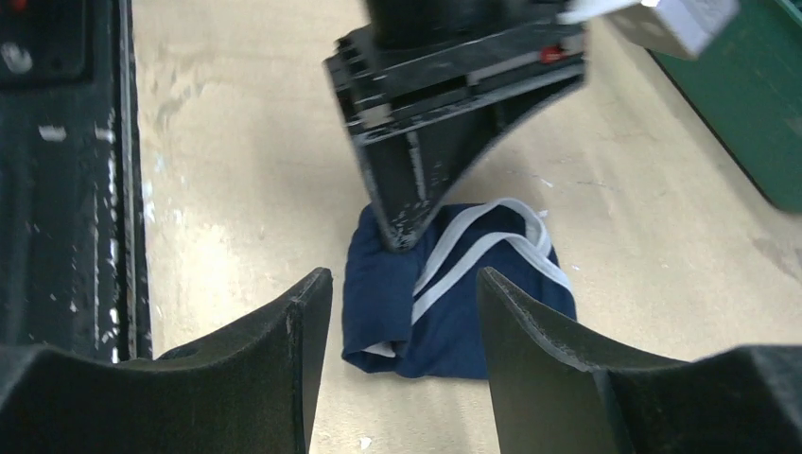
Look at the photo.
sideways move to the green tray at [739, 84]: right by 0.21 m
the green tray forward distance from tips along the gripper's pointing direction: 0.15 m
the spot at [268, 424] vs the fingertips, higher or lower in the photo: lower
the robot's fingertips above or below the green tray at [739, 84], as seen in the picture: below
